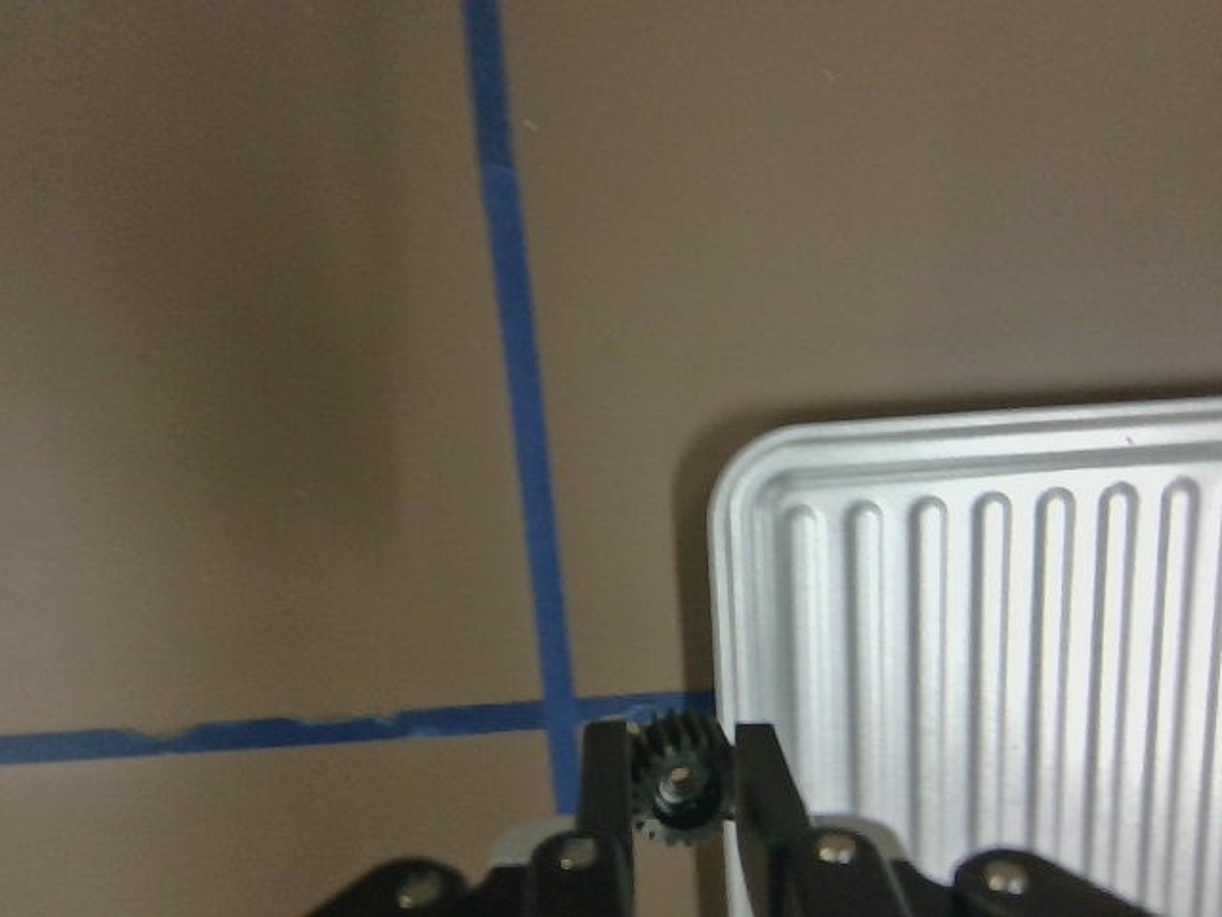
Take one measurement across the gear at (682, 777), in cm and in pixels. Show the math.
Real size ≈ 2.2 cm
Edge pixels: (682, 713), (682, 843)
Apparent size = 843 - 713 = 130 px
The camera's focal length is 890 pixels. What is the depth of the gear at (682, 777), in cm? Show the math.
Depth = focal length * real size / apparent size = 890 * 2.2 / 130 = 15.1 cm
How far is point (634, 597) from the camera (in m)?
0.29
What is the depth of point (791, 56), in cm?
26.1
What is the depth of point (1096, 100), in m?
0.27
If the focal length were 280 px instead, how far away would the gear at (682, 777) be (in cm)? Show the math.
Depth = focal length * real size / apparent size = 280 * 2.2 / 130 = 4.7 cm
